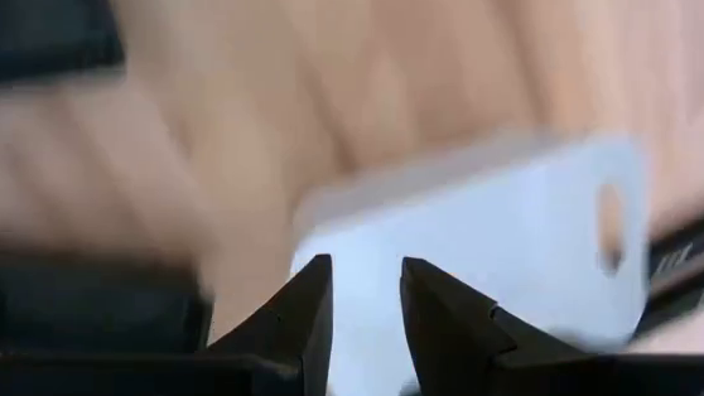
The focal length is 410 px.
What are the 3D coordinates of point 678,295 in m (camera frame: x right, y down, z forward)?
(0.289, 0.087, 0.372)

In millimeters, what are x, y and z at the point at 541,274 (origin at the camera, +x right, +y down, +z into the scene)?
(130, 52, 285)

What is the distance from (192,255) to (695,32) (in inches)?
15.09

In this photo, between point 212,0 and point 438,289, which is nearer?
point 438,289

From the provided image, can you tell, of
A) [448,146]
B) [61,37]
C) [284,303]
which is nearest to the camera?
[284,303]

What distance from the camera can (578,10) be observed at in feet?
0.897

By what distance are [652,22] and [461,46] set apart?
142 mm

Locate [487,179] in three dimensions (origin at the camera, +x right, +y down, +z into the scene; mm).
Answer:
(68, -9, 209)

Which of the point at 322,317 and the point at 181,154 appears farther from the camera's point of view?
the point at 181,154

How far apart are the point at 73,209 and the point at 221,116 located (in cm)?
10.6

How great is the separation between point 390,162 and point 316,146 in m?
0.052

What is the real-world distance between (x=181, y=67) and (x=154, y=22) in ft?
0.086

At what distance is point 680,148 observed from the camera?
33.2 cm

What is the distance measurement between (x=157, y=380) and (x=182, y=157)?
0.232 meters

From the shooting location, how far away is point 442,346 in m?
0.079

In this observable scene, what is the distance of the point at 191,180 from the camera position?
0.251 m

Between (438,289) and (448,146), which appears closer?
(438,289)

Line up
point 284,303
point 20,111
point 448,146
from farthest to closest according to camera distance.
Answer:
point 448,146 > point 20,111 > point 284,303

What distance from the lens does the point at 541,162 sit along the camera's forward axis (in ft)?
0.724

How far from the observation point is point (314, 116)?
25.6cm

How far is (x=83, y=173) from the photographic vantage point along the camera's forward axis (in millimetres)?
235

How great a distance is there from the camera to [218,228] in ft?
0.871

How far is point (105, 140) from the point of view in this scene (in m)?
0.232
